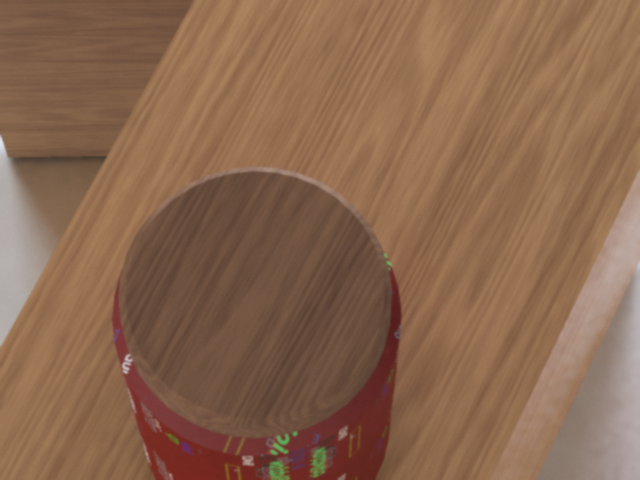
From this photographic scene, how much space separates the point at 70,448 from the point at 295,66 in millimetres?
148

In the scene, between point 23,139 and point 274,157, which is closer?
point 274,157

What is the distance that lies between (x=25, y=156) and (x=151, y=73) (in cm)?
14.9

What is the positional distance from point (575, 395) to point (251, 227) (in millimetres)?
768

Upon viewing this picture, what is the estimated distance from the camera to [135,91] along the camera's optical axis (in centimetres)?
134.4

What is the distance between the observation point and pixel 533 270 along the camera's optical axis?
0.778m

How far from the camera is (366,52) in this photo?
0.802 meters

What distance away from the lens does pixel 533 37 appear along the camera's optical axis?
0.804 meters

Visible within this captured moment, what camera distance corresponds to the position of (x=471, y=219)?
2.570ft

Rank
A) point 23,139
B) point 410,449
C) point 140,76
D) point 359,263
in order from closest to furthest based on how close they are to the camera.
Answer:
point 359,263 < point 410,449 < point 140,76 < point 23,139

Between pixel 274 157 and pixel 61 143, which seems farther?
pixel 61 143

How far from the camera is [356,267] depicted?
0.631 meters

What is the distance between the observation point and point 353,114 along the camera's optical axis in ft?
2.609

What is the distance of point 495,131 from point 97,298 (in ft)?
0.464

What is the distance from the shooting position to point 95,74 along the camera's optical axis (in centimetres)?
132.0

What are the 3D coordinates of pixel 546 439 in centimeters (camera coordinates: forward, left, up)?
(119.7, -11.2, -9.9)

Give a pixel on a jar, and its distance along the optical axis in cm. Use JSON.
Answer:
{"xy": [259, 332], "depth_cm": 62.5}

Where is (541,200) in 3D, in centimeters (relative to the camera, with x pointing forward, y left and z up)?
(78.5, -7.2, 1.3)
